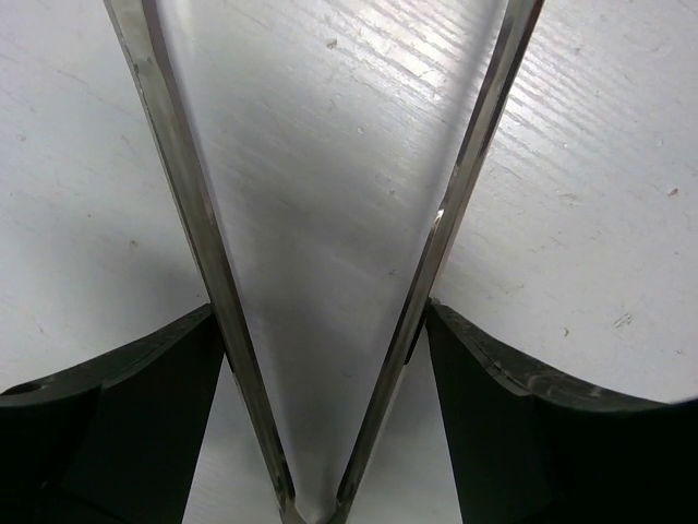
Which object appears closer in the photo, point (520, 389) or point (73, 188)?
point (520, 389)

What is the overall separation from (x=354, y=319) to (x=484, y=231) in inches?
2.07

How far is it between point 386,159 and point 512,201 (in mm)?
42

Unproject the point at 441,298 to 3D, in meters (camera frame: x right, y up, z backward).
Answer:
(0.034, -0.011, -0.146)

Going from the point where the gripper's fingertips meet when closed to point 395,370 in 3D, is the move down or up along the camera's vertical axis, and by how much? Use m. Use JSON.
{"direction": "down", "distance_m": 0.022}

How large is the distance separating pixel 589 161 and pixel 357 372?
10.4 centimetres

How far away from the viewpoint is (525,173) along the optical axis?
13.1cm

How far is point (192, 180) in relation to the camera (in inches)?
5.40

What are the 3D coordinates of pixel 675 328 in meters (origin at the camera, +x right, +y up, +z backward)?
(0.115, -0.021, -0.146)

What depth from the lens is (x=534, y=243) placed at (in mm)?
138

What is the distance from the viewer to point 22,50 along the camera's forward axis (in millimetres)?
127

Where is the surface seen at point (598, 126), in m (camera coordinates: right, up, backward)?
(0.076, 0.041, -0.125)

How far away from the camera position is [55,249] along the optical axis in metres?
0.15

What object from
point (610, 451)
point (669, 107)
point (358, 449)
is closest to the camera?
point (610, 451)

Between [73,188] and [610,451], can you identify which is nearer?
[610,451]

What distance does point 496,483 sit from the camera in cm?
8.8

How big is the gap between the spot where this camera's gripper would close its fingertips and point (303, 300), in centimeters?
0.9

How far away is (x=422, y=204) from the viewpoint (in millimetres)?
136

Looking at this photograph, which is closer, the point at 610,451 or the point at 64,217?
the point at 610,451

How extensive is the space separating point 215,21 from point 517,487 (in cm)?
13.7

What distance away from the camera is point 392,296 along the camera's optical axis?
0.482 ft

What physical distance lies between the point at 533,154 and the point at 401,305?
0.06 m

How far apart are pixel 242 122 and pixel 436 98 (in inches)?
2.31

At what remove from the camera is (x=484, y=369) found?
0.305ft

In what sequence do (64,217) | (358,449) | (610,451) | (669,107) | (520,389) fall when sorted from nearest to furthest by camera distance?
1. (610,451)
2. (520,389)
3. (669,107)
4. (64,217)
5. (358,449)

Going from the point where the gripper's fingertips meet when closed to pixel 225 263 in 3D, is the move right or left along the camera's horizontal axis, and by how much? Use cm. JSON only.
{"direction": "left", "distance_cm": 3.4}

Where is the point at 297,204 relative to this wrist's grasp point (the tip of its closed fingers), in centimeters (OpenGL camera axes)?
(-0.9, 3.6, 1.1)
